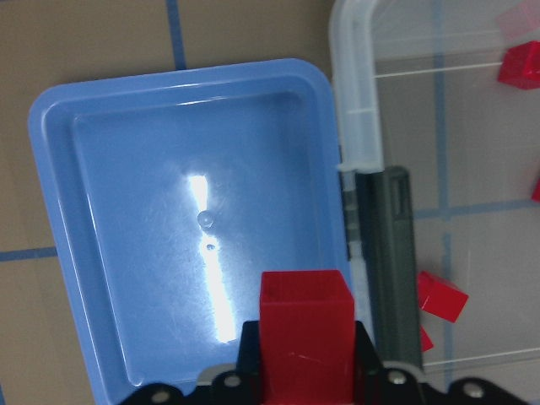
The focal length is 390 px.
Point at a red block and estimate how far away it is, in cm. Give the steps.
Location: (306, 324)
Endpoints: (260, 337), (354, 336)
Apparent span = √((354 − 260)² + (337 − 336)²) = 94 px
True span ≈ 3.2 cm
Distance = focal length × true span / apparent span = 390 × 3.2 / 94 = 13.3 cm
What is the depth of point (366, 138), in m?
0.214
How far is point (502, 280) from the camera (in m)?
0.405
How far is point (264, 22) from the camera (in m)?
0.345
